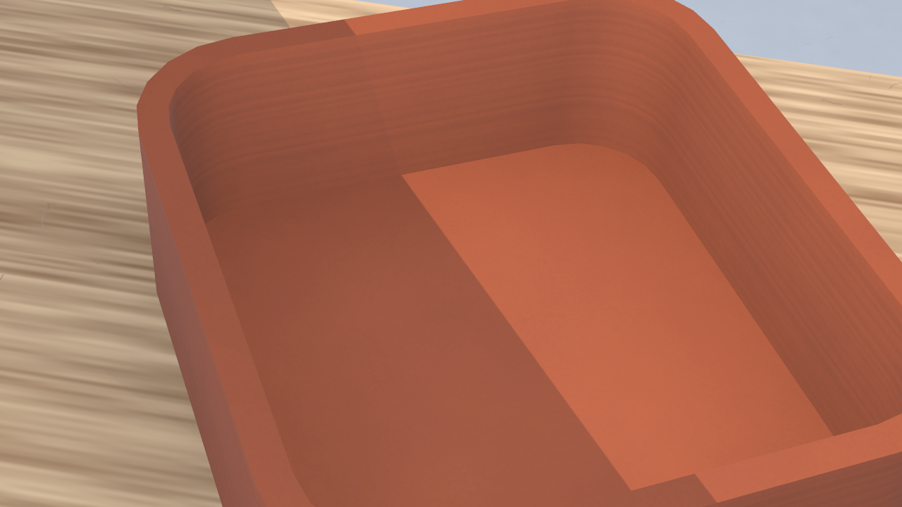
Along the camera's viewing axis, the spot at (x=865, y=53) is 61.9 in out.
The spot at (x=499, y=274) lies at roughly 12.8 in from the camera.
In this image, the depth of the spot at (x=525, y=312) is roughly 12.5 in.
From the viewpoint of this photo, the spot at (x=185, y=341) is 11.2 in away.
